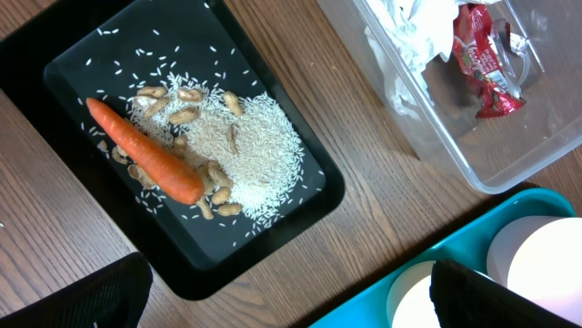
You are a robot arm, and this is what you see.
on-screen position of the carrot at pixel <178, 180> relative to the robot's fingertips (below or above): Above.
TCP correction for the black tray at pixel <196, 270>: Left 100 mm / down 161 mm.
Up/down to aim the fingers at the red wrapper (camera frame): Up.
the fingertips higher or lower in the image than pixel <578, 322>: Higher.
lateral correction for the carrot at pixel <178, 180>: Left.
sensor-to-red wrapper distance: 253 mm.
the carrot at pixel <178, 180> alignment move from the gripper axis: Left 101 mm / down 56 mm.
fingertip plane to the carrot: 158 mm.
